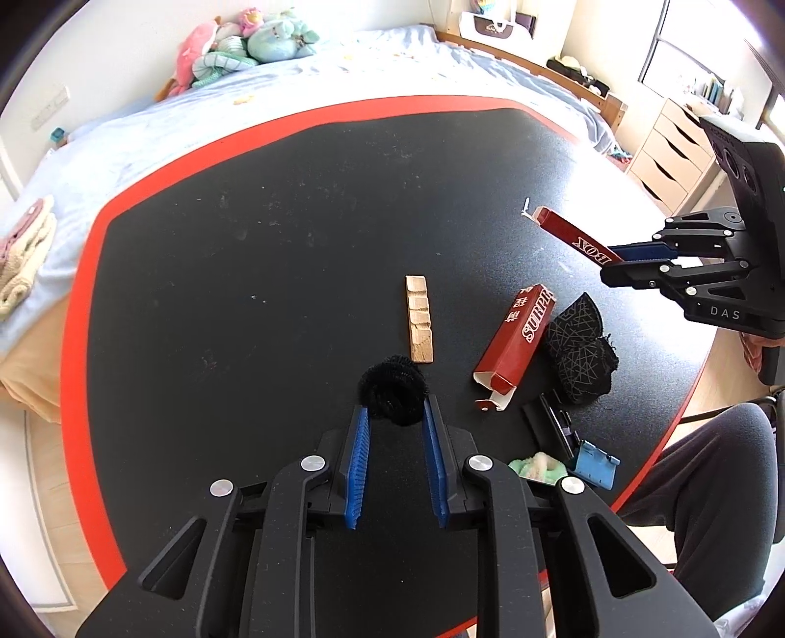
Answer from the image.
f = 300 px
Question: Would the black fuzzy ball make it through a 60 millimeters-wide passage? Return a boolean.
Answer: True

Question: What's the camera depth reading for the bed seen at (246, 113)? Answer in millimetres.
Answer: About 454 millimeters

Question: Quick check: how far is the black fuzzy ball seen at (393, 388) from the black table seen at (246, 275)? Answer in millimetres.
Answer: About 139 millimeters

